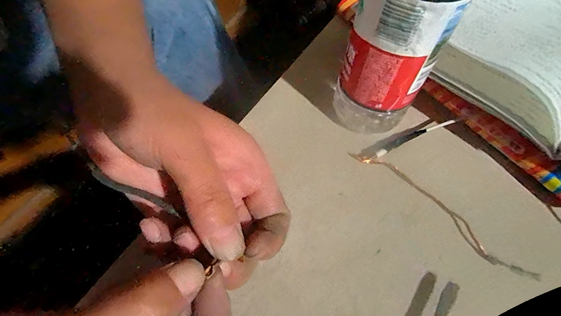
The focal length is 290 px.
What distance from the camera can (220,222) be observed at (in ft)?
0.423

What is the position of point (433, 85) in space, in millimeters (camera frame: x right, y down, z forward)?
(141, -66, 269)

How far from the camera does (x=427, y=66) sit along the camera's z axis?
0.191m

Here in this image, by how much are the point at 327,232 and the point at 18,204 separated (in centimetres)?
55.0

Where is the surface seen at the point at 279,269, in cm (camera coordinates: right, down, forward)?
(-0.1, 7.7, 20.3)

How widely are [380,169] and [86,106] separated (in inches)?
8.21

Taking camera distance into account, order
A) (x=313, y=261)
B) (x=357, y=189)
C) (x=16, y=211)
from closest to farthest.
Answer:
(x=313, y=261)
(x=357, y=189)
(x=16, y=211)

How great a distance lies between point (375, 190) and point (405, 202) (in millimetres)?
24

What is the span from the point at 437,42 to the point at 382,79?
0.039 meters

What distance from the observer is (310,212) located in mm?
227

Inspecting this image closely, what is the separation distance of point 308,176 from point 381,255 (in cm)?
8.1

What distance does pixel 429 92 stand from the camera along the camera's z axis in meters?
0.277

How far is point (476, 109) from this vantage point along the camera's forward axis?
25.0 cm

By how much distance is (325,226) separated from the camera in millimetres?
222

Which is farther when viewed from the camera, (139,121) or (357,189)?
(357,189)

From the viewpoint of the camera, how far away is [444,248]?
212 mm

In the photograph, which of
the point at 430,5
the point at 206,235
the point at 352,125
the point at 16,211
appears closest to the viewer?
the point at 206,235

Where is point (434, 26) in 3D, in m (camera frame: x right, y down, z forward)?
(0.087, -0.074, 0.166)

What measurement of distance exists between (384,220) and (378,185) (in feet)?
0.095

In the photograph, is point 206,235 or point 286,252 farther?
point 286,252

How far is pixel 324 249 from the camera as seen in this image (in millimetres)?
213

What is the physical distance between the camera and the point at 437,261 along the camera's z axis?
20.8 centimetres

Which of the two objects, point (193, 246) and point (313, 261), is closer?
point (193, 246)
